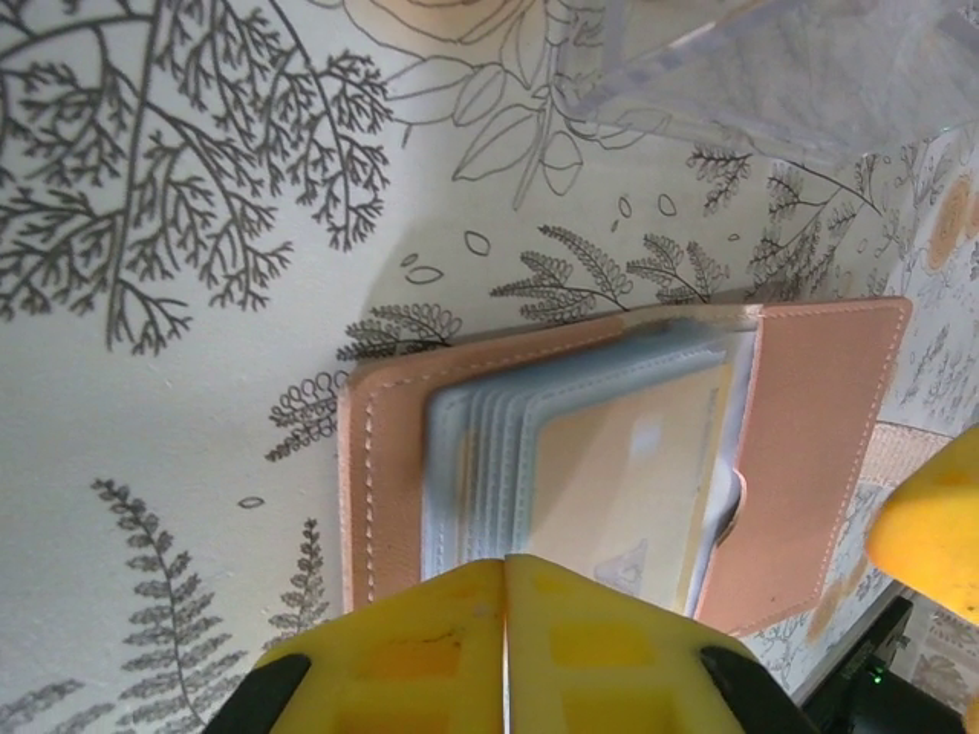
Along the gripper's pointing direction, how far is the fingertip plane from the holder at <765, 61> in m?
0.070 m.
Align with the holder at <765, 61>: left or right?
Right.
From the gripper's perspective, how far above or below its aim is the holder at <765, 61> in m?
Up: 0.076 m.
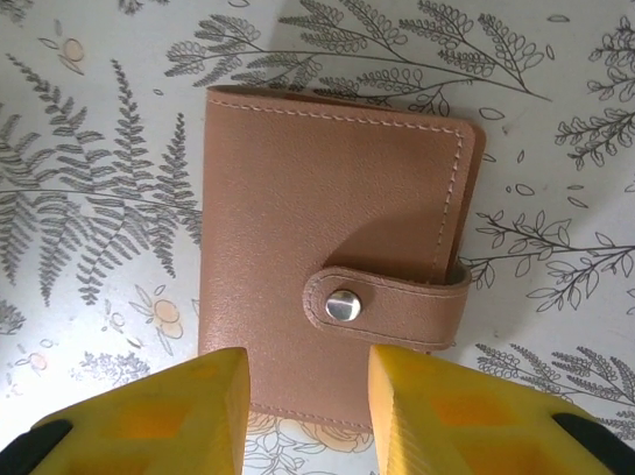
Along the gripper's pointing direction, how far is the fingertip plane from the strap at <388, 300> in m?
0.033 m.
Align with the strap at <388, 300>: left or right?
Right.
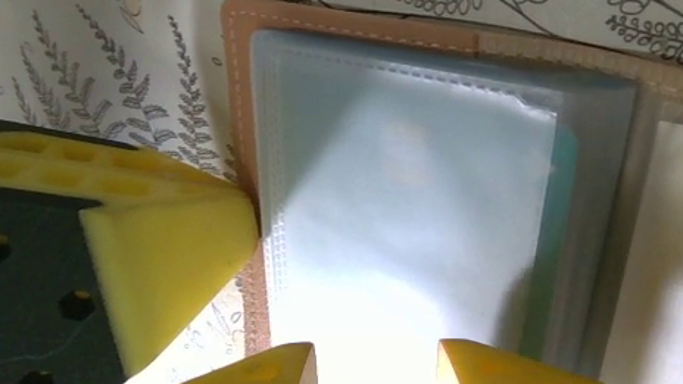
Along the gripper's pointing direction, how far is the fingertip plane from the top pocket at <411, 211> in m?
0.010 m.
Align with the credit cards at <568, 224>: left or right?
Right.
